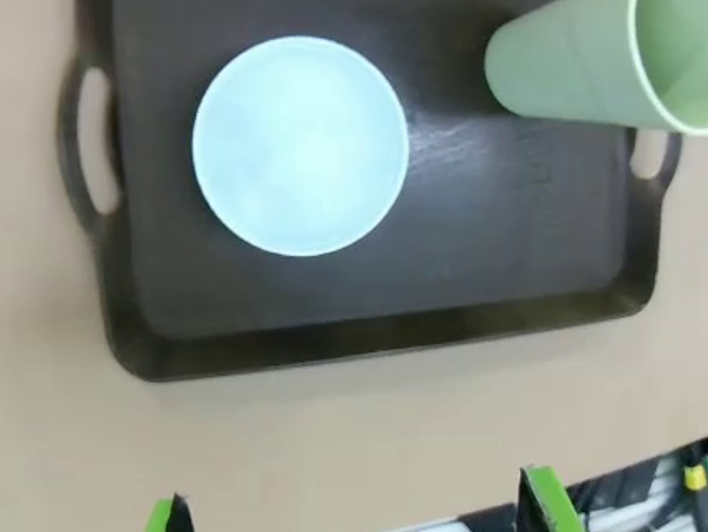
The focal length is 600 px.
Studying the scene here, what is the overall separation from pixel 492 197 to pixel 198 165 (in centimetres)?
21.0

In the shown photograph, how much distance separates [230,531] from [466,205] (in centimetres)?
29.3

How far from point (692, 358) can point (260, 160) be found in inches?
20.13

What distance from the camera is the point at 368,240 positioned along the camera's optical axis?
39.3 cm

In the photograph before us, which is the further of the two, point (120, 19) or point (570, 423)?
point (570, 423)

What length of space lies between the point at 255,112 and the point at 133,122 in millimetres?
71

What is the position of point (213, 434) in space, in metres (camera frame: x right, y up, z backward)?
(-0.094, -0.115, -0.391)

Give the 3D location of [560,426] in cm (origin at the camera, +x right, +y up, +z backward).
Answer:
(19.3, -14.7, -52.4)

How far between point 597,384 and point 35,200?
0.49m

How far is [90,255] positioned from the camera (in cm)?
33.2

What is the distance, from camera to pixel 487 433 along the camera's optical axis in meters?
0.49

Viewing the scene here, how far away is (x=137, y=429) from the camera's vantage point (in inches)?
14.48

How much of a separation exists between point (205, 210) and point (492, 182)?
20.4 cm

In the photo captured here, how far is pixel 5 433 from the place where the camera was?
331 mm

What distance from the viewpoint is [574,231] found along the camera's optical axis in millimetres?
467

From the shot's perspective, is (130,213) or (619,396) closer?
(130,213)

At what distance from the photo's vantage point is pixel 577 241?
1.543ft

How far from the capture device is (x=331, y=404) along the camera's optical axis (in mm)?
422

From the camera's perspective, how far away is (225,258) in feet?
1.19

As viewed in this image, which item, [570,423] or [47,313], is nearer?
[47,313]

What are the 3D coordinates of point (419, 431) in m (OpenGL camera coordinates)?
(0.053, -0.129, -0.459)
